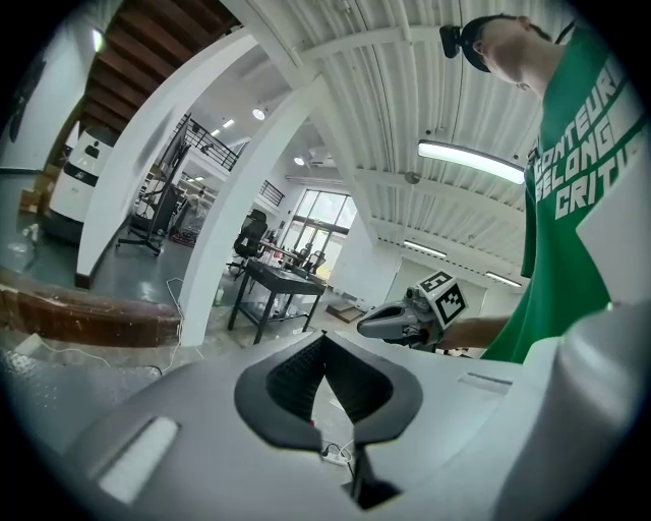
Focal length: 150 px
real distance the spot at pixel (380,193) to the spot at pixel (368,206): 0.7 m.
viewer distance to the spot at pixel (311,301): 3.4 m.
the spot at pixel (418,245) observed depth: 3.8 m.
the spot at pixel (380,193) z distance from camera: 2.9 m.
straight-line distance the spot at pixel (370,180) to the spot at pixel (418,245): 2.4 m.
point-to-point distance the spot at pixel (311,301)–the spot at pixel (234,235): 2.6 m.
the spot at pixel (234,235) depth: 1.1 m.
